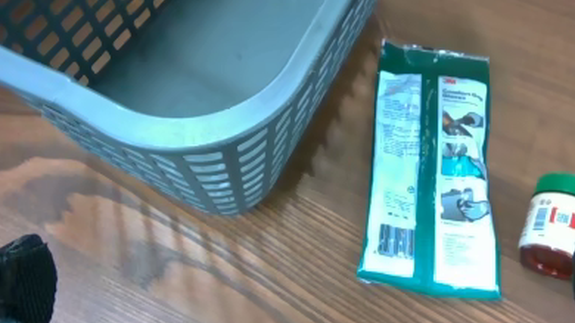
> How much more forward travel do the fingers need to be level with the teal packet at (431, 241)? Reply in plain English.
Ignoring sideways offset, the teal packet is ahead of the fingertips along the tool axis by 28.9 centimetres.
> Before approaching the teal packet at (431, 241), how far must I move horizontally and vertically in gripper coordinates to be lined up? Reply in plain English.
The alignment correction needed for the teal packet at (431, 241) in the gripper's own frame is 10.4 centimetres right and 26.7 centimetres down.
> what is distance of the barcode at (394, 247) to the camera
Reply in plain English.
From the viewpoint of this photo, the barcode at (394, 247) is 46.7 centimetres away.
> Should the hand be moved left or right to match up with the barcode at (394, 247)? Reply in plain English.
With the gripper as reference, the barcode at (394, 247) sits to the right.
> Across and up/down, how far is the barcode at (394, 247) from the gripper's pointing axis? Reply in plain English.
Aligning the claw with the barcode at (394, 247) in the end effector's frame takes 6.7 centimetres right and 26.9 centimetres down.
